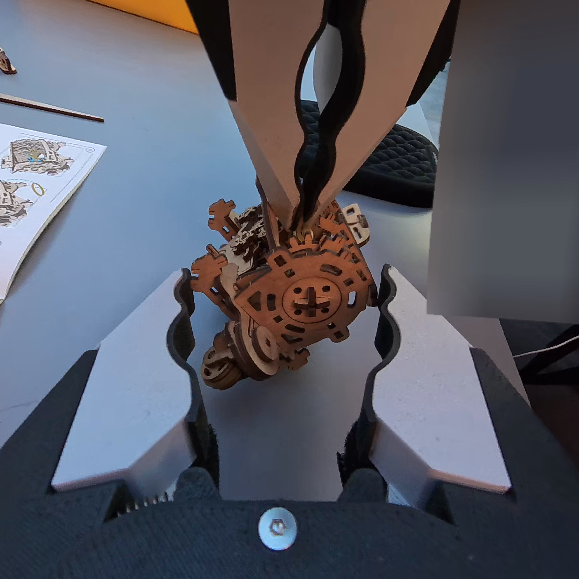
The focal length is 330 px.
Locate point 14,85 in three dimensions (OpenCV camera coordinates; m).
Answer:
(-0.236, -0.174, 0.289)

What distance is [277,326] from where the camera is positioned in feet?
0.448

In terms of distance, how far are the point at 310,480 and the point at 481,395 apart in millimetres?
107

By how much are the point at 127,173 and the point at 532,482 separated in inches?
11.18

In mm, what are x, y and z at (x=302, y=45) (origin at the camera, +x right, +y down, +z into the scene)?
(4, -68, 94)

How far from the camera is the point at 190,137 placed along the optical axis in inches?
11.94

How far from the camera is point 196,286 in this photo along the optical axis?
132 mm

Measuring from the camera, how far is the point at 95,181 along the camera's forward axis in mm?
242

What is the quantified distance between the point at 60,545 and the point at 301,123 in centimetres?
11.9

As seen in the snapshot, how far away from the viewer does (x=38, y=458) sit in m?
0.063

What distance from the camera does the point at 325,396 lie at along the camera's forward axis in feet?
0.591

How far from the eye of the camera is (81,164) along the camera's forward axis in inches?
9.76

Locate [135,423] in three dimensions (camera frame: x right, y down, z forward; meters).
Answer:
(-0.033, 0.029, 0.069)

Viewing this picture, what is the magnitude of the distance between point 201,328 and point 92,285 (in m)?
0.068

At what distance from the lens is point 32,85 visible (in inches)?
11.62

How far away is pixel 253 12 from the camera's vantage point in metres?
0.087
